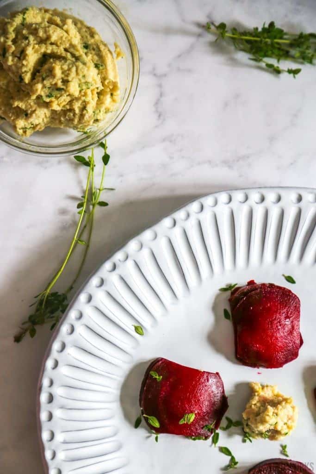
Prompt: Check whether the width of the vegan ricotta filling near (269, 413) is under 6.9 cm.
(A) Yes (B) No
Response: A

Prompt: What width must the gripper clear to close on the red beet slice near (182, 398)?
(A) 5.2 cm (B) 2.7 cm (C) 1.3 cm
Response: A

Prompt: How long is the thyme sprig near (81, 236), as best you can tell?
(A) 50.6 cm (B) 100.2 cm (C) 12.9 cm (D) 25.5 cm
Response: C

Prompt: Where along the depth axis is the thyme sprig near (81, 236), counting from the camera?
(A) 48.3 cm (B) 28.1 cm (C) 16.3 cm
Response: A

